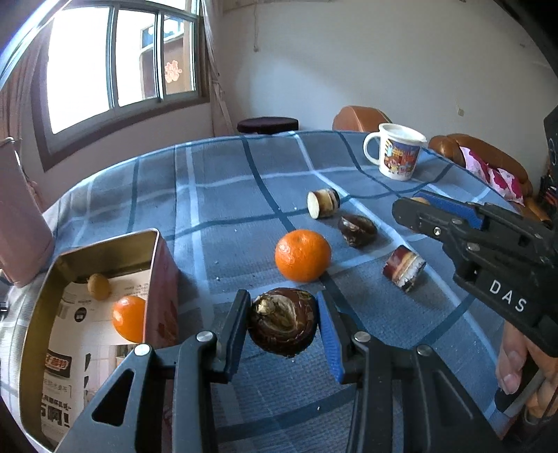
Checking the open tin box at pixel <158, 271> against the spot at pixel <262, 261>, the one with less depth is the open tin box at pixel <158, 271>.
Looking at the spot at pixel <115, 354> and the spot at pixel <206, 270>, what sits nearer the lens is the spot at pixel <115, 354>.
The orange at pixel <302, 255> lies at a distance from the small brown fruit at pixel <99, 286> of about 0.192 metres.
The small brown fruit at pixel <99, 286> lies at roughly 0.145 metres from the camera.
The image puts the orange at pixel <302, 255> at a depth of 0.168 metres.
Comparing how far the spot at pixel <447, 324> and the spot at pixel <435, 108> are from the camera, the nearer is the spot at pixel <447, 324>.
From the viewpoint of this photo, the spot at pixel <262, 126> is 1.816 metres away.
